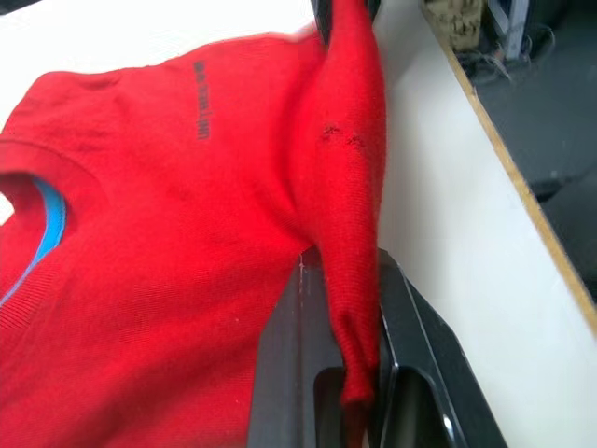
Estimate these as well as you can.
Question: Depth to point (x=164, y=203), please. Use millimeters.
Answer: ~128 millimetres.

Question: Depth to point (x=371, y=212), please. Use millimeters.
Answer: ~69 millimetres.

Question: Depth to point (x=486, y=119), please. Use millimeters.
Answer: ~159 millimetres.

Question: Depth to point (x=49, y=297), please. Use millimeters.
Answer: ~117 millimetres.

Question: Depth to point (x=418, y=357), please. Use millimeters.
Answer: ~57 millimetres.

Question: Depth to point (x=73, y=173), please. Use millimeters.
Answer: ~164 millimetres.

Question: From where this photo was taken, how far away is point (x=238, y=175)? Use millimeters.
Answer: ~126 millimetres.

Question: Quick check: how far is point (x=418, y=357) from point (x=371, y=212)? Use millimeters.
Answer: ~26 millimetres.

